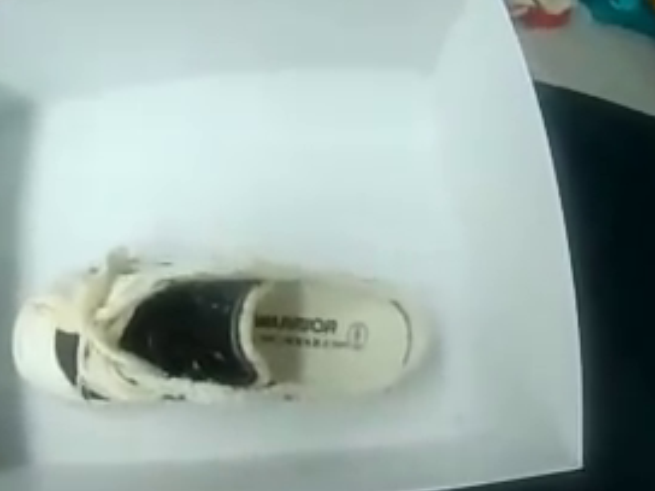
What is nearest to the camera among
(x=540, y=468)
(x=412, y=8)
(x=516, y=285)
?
(x=540, y=468)

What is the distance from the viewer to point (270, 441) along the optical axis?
1.036 ft

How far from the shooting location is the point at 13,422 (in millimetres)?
299

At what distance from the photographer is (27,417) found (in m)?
0.302

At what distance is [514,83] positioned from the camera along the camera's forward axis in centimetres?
26.0

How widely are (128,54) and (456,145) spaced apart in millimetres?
243

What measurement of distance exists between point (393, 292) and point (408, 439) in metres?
0.101

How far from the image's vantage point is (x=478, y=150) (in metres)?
0.322

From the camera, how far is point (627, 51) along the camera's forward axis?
1.463 metres

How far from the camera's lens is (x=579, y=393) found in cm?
20.6

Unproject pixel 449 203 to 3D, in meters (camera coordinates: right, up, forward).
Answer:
(0.090, 0.034, 0.372)

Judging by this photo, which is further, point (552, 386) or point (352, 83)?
point (352, 83)

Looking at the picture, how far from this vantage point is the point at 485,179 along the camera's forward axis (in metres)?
0.314

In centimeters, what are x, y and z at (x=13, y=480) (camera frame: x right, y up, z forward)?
(-19.2, -13.3, 24.0)

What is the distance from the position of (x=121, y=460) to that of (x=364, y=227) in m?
0.235

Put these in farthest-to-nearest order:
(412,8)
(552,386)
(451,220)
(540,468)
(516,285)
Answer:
(451,220)
(412,8)
(516,285)
(552,386)
(540,468)

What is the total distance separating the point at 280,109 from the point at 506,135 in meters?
0.173

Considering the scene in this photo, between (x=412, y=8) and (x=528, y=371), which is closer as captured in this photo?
(x=528, y=371)

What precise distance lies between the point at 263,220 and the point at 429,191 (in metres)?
0.123

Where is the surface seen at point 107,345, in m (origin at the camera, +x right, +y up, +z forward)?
(-0.118, -0.050, 0.250)

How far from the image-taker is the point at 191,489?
0.217 m

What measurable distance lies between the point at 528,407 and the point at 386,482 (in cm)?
9.5

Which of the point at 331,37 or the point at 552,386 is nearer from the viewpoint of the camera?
the point at 552,386
